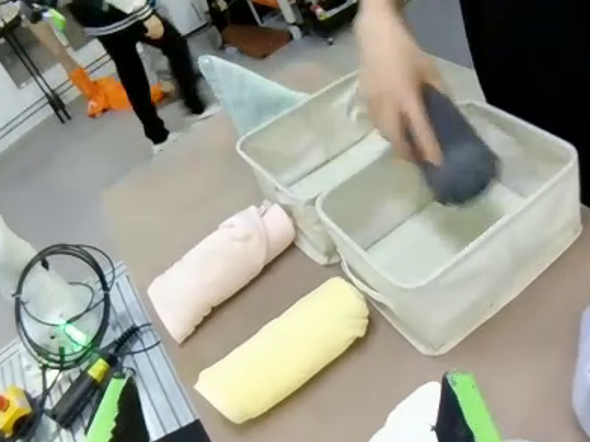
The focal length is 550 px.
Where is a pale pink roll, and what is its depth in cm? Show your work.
Location: (227, 260)
Edges: (160, 317), (281, 210)
Apparent size = √((281 - 160)² + (317 - 210)²) = 162 px
True size ≈ 24.2 cm
Distance from the camera = focal length · true size / apparent size = 550 · 24.2 / 162 = 82.2 cm
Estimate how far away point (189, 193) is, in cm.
105.9
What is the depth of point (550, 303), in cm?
62.6
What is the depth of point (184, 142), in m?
1.203
